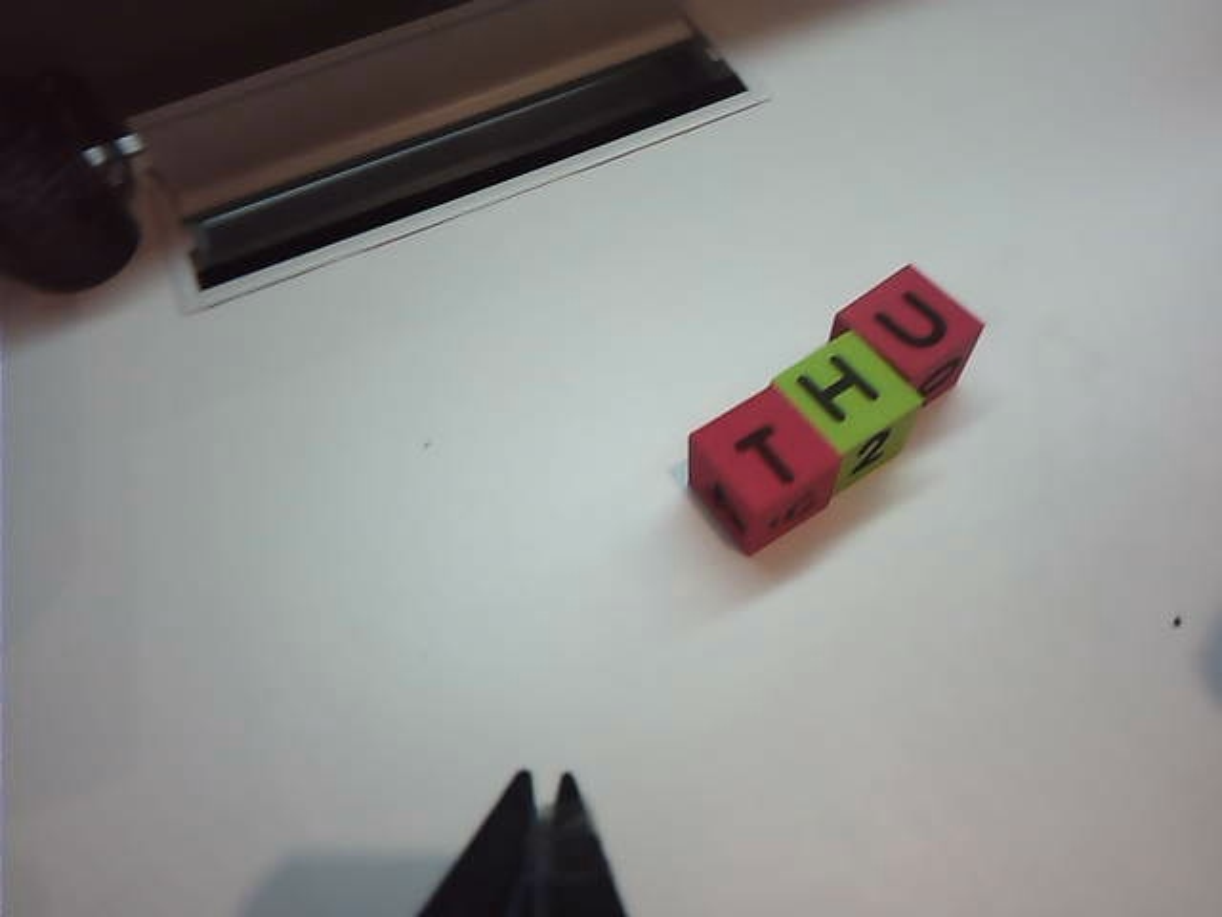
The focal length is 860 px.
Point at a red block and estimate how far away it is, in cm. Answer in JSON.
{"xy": [760, 469], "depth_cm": 39.0}
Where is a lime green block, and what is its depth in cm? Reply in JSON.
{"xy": [846, 390], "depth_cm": 40.7}
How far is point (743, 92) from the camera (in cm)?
58.5
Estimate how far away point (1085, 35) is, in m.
0.59
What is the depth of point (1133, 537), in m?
0.42
